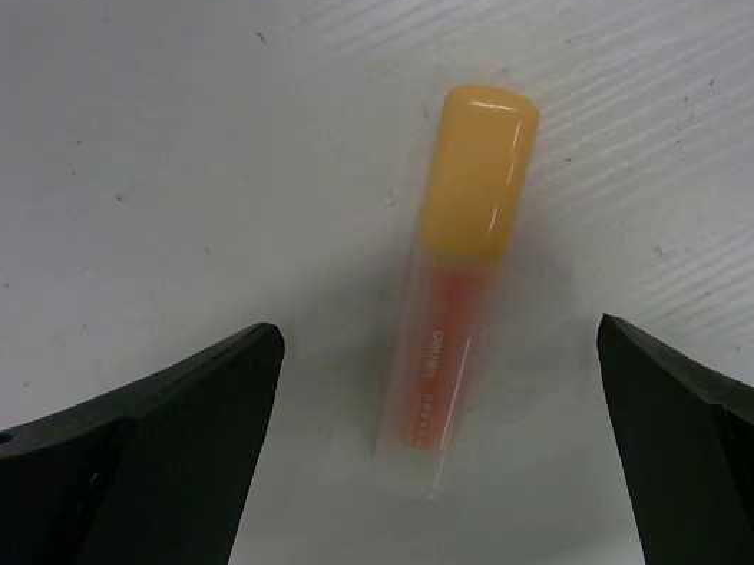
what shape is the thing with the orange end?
It's long and narrow, like a slim stick with rounded corners at the orange end.
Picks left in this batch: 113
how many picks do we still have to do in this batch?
There are 113 picks left in this batch.
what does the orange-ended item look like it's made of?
plastic, partly see-through
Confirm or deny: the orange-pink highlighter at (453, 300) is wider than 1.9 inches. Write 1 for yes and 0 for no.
0
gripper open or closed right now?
open, fingers apart
